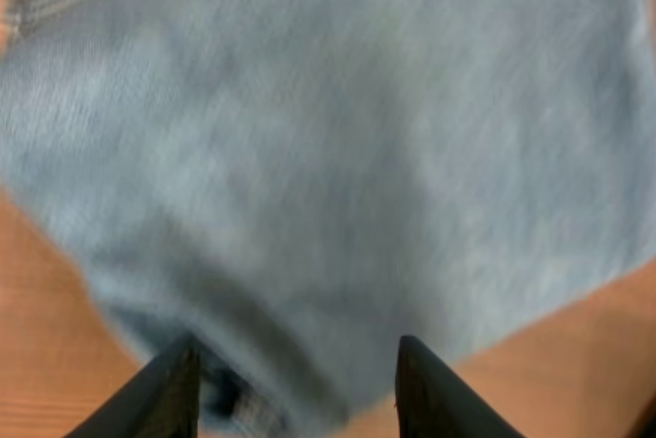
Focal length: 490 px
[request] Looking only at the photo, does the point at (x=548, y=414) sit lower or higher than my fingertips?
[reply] lower
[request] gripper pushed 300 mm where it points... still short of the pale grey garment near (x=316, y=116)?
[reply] no
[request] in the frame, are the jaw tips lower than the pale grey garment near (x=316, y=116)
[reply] yes
